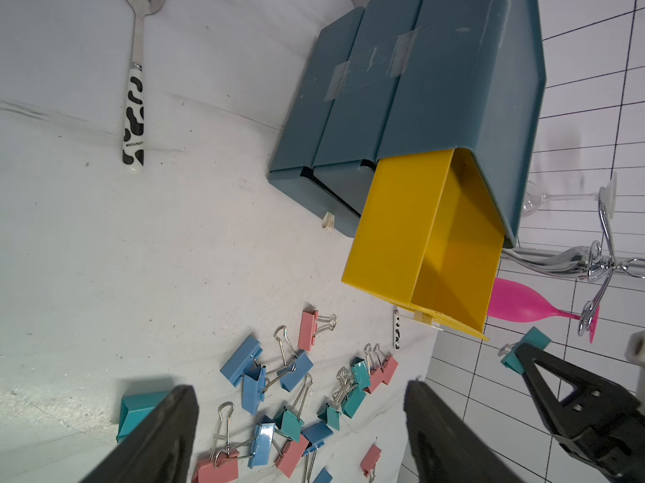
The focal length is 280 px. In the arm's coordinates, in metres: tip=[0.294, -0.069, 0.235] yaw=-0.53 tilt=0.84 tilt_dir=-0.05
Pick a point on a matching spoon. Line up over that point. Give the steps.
Matching spoon: at (135, 94)
Going straight down, the gripper lands at: (121, 274)
Offset right in the image ≈ 0.018 m
Offset up in the image ≈ 0.146 m
Image right, in the arm's axes = (cos(yaw), sin(yaw)) = (cos(-0.53), sin(-0.53)) = (0.863, -0.506)
Image up, in the arm's axes = (-sin(yaw), cos(yaw)) = (0.506, 0.863)
Move = offset right · image right + offset up · image up = 0.018 · (0.863, -0.506) + 0.146 · (0.506, 0.863) = (0.089, 0.117) m
New position = tip + move = (0.294, -0.069) + (0.089, 0.117) = (0.383, 0.048) m
Length of the move = √(0.089² + 0.117²) = 0.147 m
Lined up already (within 0.02 m)? 0.147 ≥ 0.02, so no
